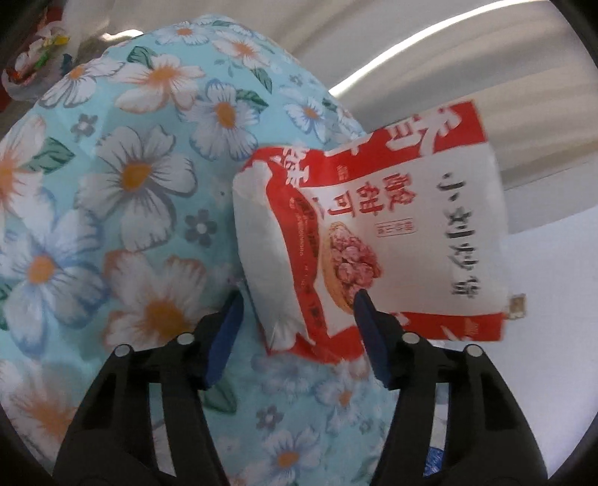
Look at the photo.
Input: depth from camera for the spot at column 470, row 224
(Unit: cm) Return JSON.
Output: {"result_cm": 9.6}
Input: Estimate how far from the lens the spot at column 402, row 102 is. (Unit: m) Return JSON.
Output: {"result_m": 0.732}
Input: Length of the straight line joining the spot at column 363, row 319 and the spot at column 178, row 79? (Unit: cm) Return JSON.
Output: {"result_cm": 19.8}
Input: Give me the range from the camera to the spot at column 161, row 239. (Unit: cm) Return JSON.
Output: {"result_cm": 10.2}
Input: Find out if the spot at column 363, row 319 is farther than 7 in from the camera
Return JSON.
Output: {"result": false}
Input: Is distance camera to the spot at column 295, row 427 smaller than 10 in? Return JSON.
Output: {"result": true}
